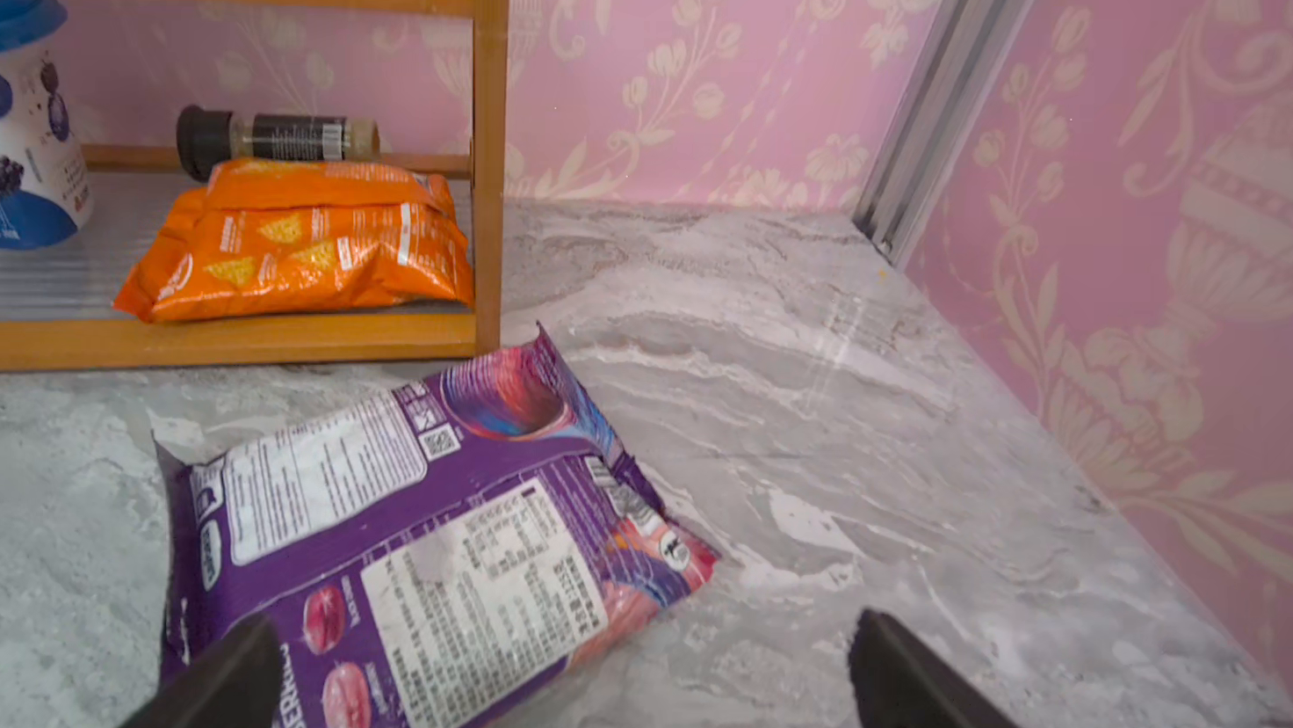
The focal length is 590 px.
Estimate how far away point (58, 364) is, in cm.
24.2
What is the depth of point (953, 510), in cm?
24.6
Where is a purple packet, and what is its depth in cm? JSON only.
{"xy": [445, 533], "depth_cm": 18.0}
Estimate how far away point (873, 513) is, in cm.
24.1
